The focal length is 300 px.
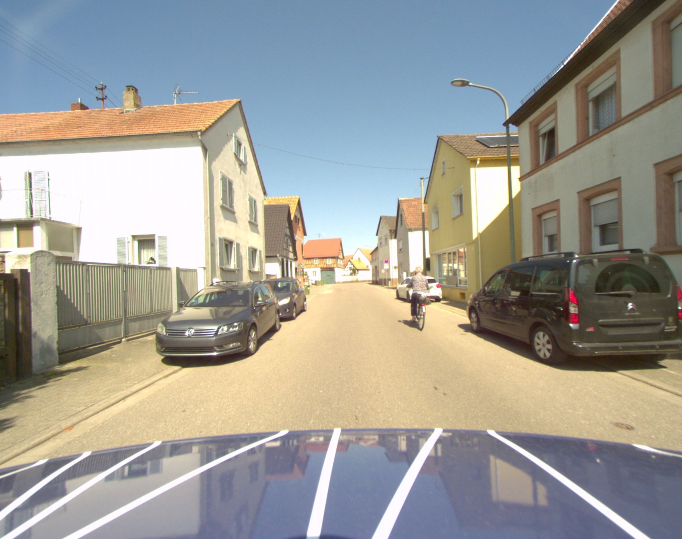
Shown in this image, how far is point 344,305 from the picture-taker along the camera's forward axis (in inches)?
661

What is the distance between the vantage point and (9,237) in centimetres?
973

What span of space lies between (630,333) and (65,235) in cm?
1567

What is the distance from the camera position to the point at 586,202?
7542mm

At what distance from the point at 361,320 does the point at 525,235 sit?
20.5ft

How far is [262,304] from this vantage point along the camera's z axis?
7473 mm

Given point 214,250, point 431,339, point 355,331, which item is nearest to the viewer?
point 431,339

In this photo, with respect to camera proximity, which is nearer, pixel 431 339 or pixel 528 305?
pixel 528 305

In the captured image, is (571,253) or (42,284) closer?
(42,284)

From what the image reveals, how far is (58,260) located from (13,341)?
24.7 ft

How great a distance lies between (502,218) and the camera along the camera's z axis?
13.6 m

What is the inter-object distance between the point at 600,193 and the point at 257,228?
1423 centimetres

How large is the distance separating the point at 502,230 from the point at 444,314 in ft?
15.7

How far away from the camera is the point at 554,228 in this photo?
9.02 metres

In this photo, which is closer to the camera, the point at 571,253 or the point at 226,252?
the point at 571,253

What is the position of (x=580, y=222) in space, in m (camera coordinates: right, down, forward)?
(6.10, -1.19, 7.73)

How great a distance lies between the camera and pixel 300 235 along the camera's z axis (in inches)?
1375

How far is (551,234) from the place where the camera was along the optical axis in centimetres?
918

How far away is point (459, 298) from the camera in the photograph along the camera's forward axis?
51.5ft

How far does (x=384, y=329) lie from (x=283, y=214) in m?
18.0

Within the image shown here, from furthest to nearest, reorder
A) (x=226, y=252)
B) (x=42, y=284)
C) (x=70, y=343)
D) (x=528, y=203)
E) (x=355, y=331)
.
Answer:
(x=226, y=252) → (x=528, y=203) → (x=355, y=331) → (x=70, y=343) → (x=42, y=284)

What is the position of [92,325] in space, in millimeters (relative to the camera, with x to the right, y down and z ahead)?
(-5301, 1201, 6293)

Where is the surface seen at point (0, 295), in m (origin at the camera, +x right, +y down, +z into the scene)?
(-5.44, 0.43, 4.72)
